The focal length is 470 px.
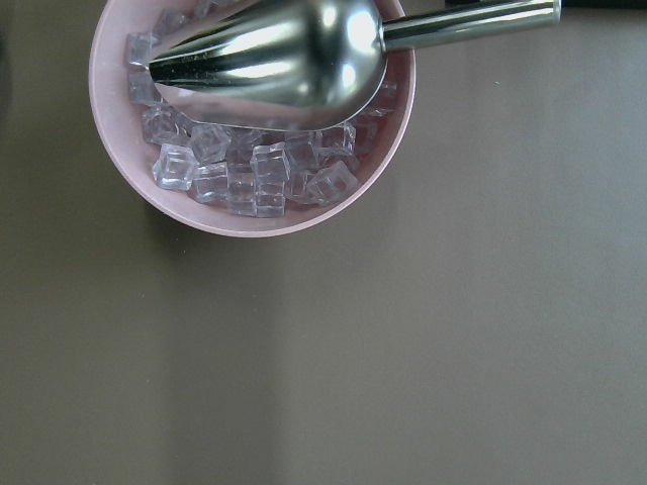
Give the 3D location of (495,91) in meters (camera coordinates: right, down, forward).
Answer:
(0.138, -0.121, 0.376)

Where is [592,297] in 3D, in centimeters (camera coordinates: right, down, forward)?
(21.4, 4.5, 37.3)

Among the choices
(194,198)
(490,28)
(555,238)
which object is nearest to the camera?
(490,28)

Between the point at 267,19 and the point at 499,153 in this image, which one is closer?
the point at 267,19

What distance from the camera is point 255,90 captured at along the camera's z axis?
0.283m

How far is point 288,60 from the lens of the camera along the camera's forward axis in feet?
0.888

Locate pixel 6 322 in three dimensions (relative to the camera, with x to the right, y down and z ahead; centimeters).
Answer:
(-26.0, 6.7, 38.0)

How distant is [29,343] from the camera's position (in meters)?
0.380

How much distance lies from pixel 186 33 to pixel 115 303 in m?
0.216

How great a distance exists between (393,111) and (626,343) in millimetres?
265

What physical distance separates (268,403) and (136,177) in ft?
0.668

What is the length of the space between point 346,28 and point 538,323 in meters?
0.268

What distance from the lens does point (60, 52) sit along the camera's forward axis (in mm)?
382

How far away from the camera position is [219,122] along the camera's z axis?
30.9cm

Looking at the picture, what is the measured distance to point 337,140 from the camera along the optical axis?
0.314m

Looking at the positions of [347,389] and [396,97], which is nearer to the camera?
[396,97]

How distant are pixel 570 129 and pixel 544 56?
0.063m

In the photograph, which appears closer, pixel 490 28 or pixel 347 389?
pixel 490 28

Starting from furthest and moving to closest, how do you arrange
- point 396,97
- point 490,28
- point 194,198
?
point 194,198
point 396,97
point 490,28

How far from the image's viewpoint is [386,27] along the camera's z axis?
26.8cm

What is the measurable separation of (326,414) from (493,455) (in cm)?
13.8

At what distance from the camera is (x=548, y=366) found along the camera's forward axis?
37.3 cm

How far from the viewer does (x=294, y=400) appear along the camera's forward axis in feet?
1.232
